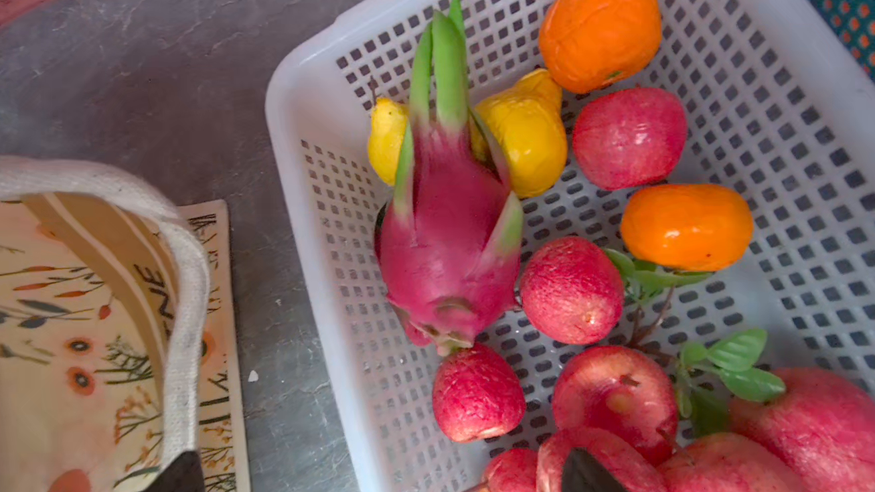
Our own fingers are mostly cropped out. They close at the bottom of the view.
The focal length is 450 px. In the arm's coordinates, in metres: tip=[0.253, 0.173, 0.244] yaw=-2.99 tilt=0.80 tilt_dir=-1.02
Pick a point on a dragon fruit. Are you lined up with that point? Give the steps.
Dragon fruit: pixel (448, 234)
Spot straight below the gripper: (488, 394)
Error right in the picture ~ -0.010 m
Error up in the picture ~ 0.078 m
Picture right, in the arm's axes = (cos(yaw), sin(yaw)) = (cos(-2.99), sin(-2.99)) = (-0.989, -0.151)
Picture up, in the arm's axes = (-sin(yaw), cos(yaw)) = (0.151, -0.989)
Move = error right * picture right + error up * picture up = -0.010 * (-0.989, -0.151) + 0.078 * (0.151, -0.989) = (0.022, -0.076) m
Target = tip + move = (0.253, 0.173) + (0.022, -0.076) = (0.275, 0.097) m
Length of the move = sqrt(0.022**2 + (-0.076)**2) = 0.079 m
Lined up (within 0.02 m)? 0.079 >= 0.02, so no
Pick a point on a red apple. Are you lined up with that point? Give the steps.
Red apple: pixel (823, 426)
Spot straight below the gripper: (488, 394)
Error right in the picture ~ 0.145 m
Error up in the picture ~ -0.009 m
Picture right, in the arm's axes = (cos(yaw), sin(yaw)) = (cos(-2.99), sin(-2.99)) = (-0.989, -0.151)
Picture up, in the arm's axes = (-sin(yaw), cos(yaw)) = (0.151, -0.989)
Move = error right * picture right + error up * picture up = 0.145 * (-0.989, -0.151) + (-0.009) * (0.151, -0.989) = (-0.145, -0.013) m
Target = tip + move = (0.253, 0.173) + (-0.145, -0.013) = (0.108, 0.160) m
Length of the move = sqrt((-0.145)**2 + (-0.013)**2) = 0.146 m
Lined up (within 0.02 m)? 0.146 >= 0.02, so no
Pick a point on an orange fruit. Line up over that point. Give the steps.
Orange fruit: pixel (600, 33)
Spot straight below the gripper: (488, 394)
Error right in the picture ~ 0.078 m
Error up in the picture ~ 0.183 m
Picture right, in the arm's axes = (cos(yaw), sin(yaw)) = (cos(-2.99), sin(-2.99)) = (-0.989, -0.151)
Picture up, in the arm's axes = (-sin(yaw), cos(yaw)) = (0.151, -0.989)
Move = error right * picture right + error up * picture up = 0.078 * (-0.989, -0.151) + 0.183 * (0.151, -0.989) = (-0.050, -0.193) m
Target = tip + move = (0.253, 0.173) + (-0.050, -0.193) = (0.203, -0.020) m
Length of the move = sqrt((-0.050)**2 + (-0.193)**2) = 0.199 m
Already lined up (within 0.02 m)? 0.199 >= 0.02, so no
